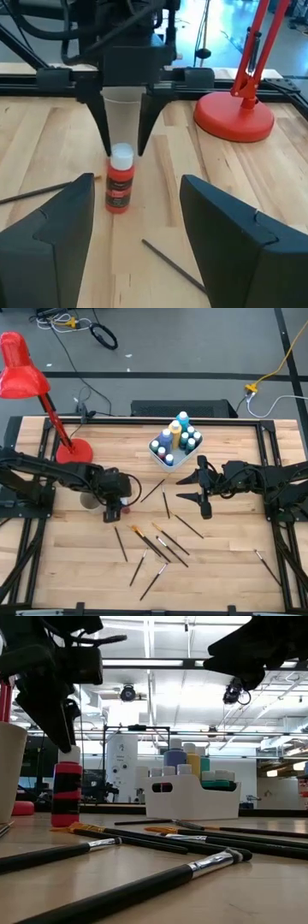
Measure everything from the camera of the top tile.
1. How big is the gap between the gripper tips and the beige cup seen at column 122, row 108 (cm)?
26.4 centimetres
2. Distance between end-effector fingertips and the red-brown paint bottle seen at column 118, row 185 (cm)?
22.8 centimetres
